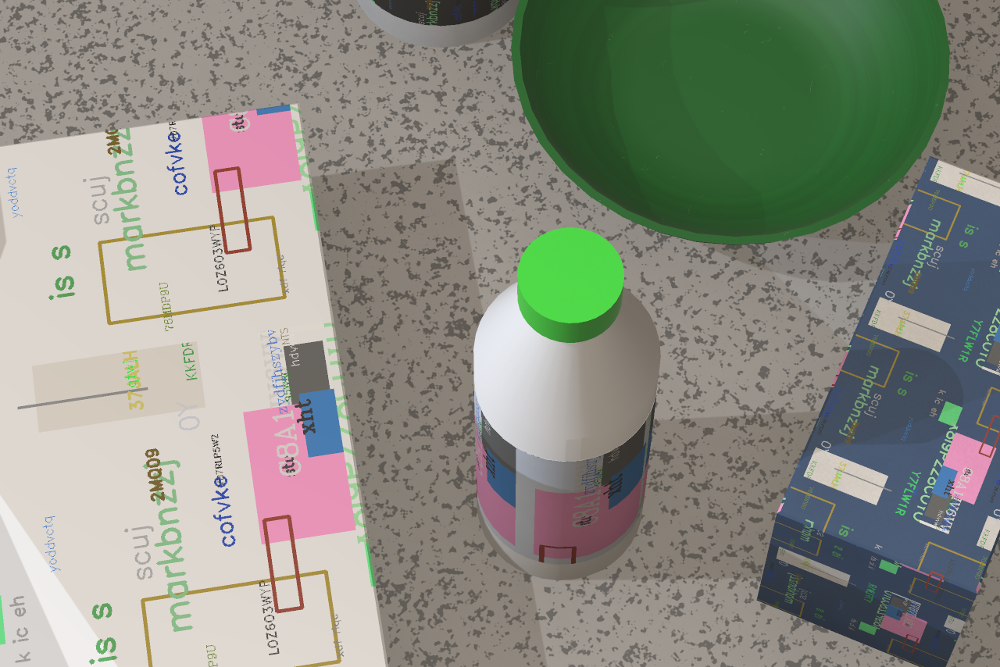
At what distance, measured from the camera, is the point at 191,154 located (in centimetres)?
96.3

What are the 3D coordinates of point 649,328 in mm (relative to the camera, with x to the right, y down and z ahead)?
(44, -2, 856)

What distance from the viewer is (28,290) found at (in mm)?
942

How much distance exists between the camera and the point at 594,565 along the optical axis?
95.1 cm

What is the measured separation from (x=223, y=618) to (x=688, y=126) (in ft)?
0.84

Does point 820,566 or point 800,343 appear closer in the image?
point 820,566

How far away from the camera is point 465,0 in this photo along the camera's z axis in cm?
101.6

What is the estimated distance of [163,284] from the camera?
943 millimetres

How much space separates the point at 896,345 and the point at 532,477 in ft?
0.41

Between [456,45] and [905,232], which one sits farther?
[456,45]

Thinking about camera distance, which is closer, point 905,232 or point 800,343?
point 905,232

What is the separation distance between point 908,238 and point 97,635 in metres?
0.28

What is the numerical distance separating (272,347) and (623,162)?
0.16 m

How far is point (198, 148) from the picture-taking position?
3.164 ft

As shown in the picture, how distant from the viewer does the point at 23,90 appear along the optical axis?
103.5cm

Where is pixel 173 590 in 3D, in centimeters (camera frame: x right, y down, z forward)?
(-10.1, 8.0, 89.8)

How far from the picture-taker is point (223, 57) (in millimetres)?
1041
